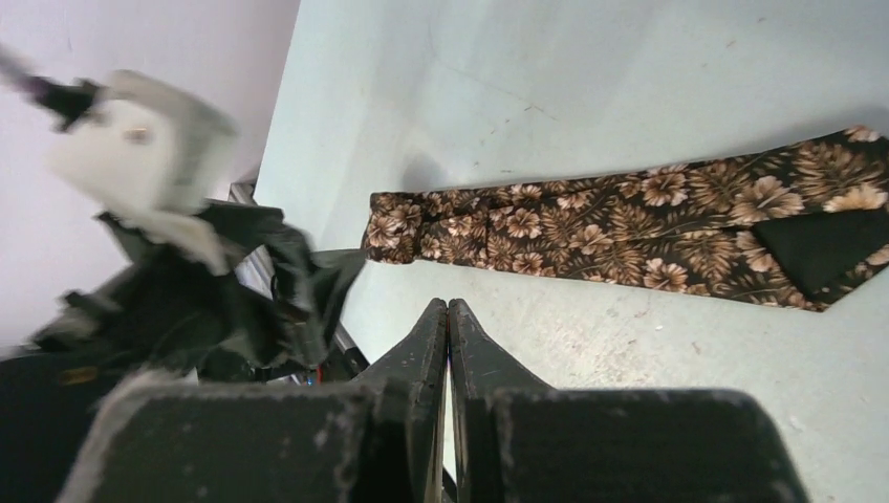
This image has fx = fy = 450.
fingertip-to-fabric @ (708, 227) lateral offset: Right by 14.1 cm.
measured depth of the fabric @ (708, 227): 24.3 cm.
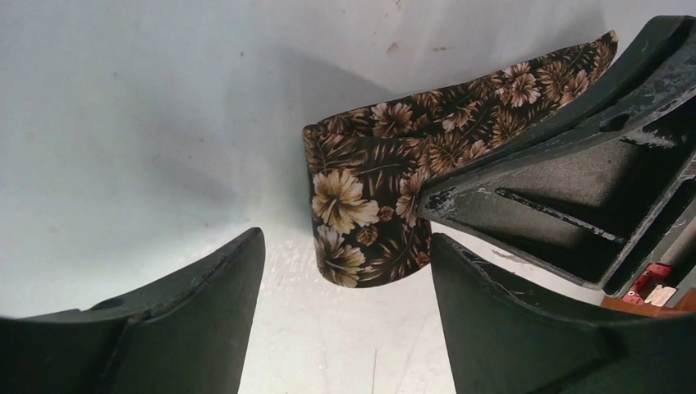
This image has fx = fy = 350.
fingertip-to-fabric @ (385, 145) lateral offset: Right by 1.6 cm.
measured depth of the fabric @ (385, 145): 13.9 cm.
